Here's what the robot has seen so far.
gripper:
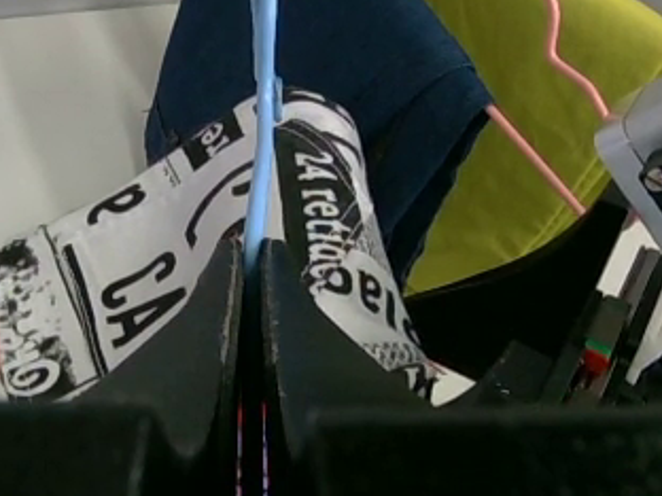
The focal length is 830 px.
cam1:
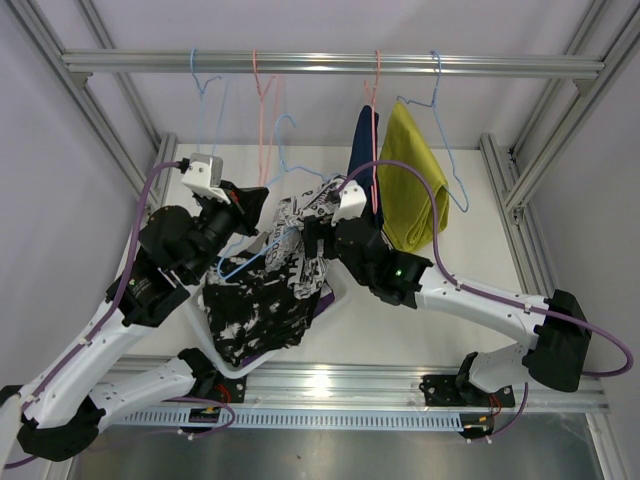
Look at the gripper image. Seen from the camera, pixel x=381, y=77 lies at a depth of 0.409 m.
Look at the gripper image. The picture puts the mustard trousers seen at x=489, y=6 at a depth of 0.496 m.
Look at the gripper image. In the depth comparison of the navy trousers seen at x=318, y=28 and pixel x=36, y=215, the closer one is the navy trousers seen at x=318, y=28.
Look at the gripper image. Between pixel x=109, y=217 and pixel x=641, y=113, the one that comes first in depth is pixel x=641, y=113.
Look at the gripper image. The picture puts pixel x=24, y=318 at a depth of 0.370 m.
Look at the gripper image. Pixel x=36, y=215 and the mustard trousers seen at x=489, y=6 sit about 0.358 m from each other.
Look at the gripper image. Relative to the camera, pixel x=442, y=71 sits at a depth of 0.386 m.
